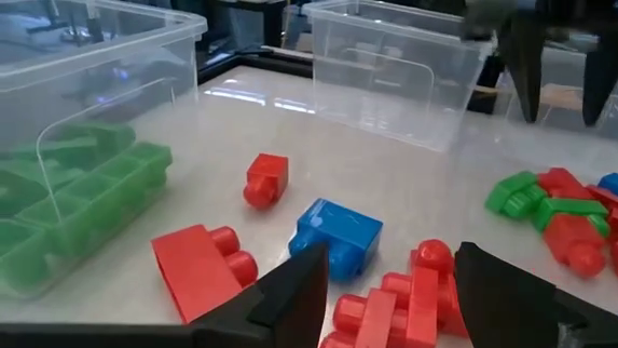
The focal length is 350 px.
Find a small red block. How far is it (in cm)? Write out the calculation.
Position in the image: (423, 311)
Opposite edges: (408, 316), (435, 320)
Apparent size = sqrt((435 - 408)^2 + (320 - 316)^2) = 27 px
True size ≈ 1.9 cm
Depth = focal length * true size / apparent size = 350 * 1.9 / 27 = 24.6 cm
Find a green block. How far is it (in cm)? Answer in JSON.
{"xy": [576, 206], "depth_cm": 34.7}
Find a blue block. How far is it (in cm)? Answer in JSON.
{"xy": [329, 223], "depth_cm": 29.6}
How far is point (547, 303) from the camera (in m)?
0.07
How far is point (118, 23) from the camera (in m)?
0.35
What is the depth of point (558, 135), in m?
0.47
